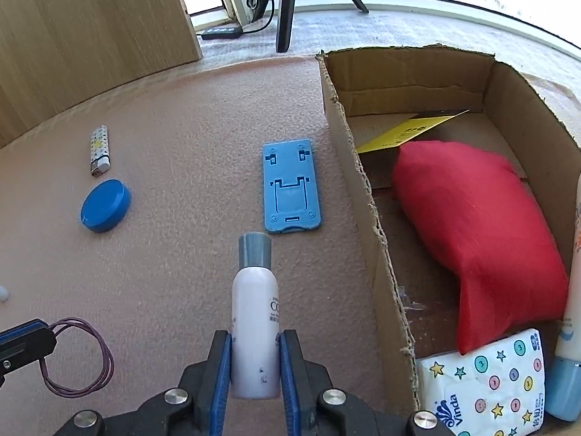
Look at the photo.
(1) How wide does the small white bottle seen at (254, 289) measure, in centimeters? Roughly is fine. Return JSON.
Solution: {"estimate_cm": 2}
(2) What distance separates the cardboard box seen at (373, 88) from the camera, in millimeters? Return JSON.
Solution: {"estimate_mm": 189}
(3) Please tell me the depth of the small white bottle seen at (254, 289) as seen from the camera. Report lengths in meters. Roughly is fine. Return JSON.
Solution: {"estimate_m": 0.12}
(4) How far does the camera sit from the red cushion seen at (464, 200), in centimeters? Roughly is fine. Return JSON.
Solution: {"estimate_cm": 11}
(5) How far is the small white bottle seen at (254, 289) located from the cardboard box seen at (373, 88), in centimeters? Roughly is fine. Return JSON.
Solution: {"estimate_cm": 18}
